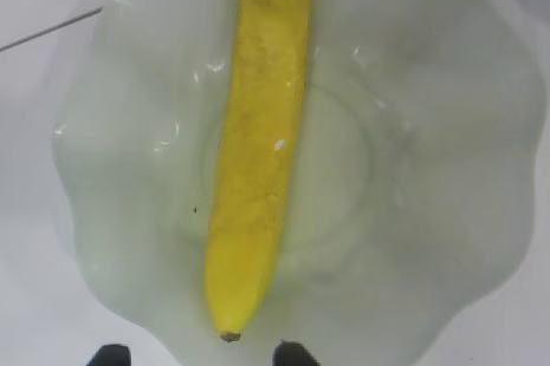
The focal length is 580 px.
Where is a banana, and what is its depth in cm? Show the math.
Location: (254, 146)
Edge pixels: (220, 149), (294, 158)
Size in pixels = sqrt((294 - 220)^2 + (158 - 149)^2) = 75 px
Physical size: about 3.7 cm
Distance from the camera = focal length * physical size / size in pixels = 580 * 3.7 / 75 = 28.6 cm
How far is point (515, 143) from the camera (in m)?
0.26
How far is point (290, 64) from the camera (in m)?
0.28
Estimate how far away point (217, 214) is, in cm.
28.4
